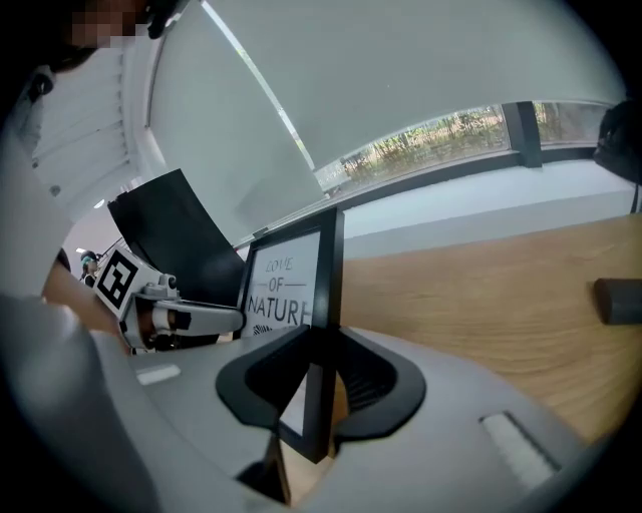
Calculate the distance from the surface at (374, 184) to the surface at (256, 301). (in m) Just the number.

0.697

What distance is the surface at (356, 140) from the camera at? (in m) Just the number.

0.460

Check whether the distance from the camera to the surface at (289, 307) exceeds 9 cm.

yes

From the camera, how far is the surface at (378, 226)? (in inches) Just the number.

18.2

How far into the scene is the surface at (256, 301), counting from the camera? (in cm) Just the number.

15.6

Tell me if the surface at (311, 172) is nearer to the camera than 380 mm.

no

